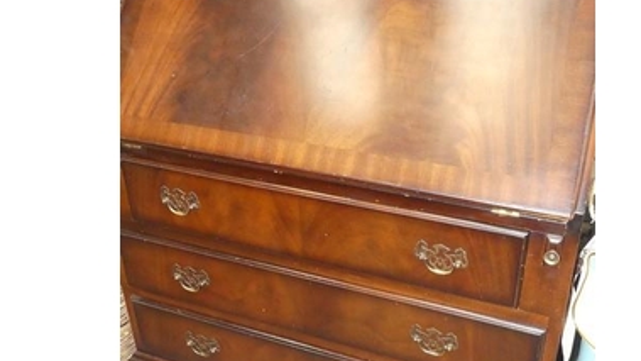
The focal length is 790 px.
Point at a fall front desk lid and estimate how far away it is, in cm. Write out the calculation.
Location: (367, 61)
Edge pixels: (124, 27), (591, 88)
Size in pixels = √((591 − 124)² + (88 − 27)²) = 471 px
True size ≈ 69.8 cm
Distance from the camera = focal length × true size / size in pixels = 790 × 69.8 / 471 = 117.1 cm
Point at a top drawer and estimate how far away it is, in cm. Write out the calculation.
Location: (332, 233)
Edge pixels: (126, 185), (521, 273)
Size in pixels = √((521 − 126)² + (273 − 185)²) = 405 px
True size ≈ 60.9 cm
Distance from the camera = focal length × true size / size in pixels = 790 × 60.9 / 405 = 118.8 cm
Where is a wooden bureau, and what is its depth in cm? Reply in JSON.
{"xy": [359, 194], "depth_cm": 114.3}
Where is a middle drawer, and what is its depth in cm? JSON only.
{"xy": [342, 314], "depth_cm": 125.1}
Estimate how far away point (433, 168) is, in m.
1.100
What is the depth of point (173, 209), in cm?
131.3
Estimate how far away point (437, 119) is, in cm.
112.3
